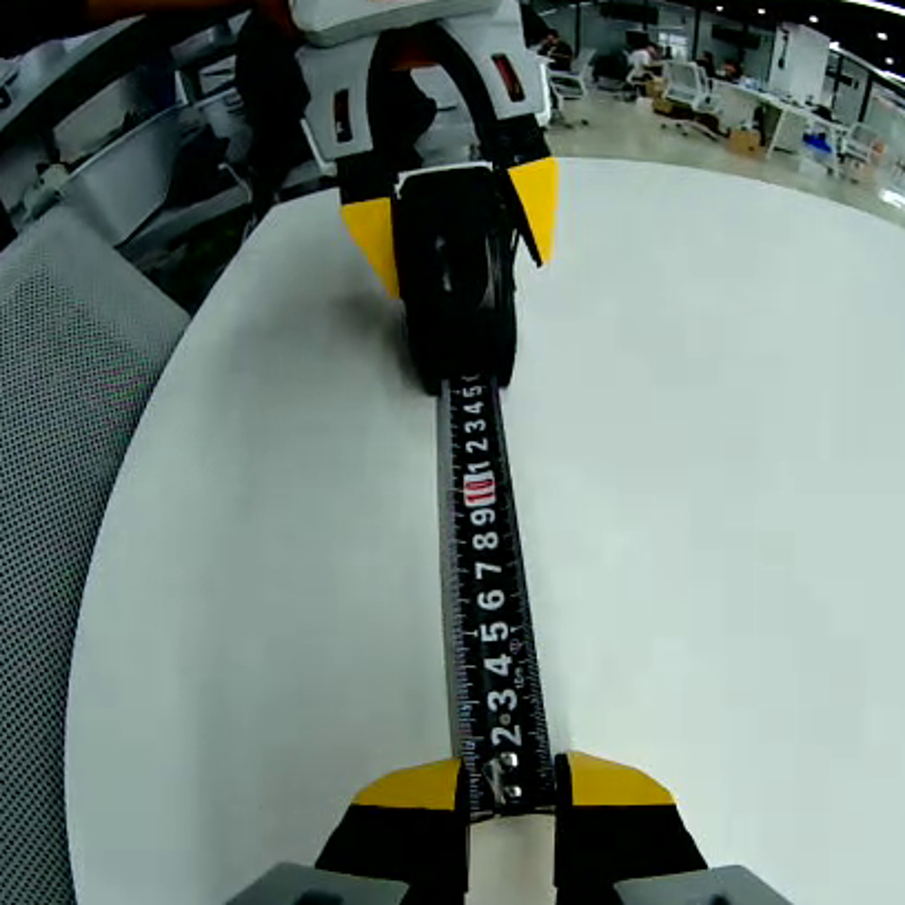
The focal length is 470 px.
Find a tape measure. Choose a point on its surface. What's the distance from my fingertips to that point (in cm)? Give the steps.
Where the fingertips would meet: pixel (532, 737), depth ≈ 12.5 cm
Tape measure: pixel (502, 733), depth ≈ 10.9 cm
Forward = object depth - fingertip depth = 10.9 - 12.5 = -1.6 cm
Right of the fingertips ≈ -0.8 cm
Down from the fingertips ≈ -0.9 cm
Total distance = √(forward² + right² + down²) = √((-1.6)² + (-0.8)² + (-0.9)²) = 2.0 cm
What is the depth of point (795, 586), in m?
0.154
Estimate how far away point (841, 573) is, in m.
0.155
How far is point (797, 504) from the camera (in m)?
0.170
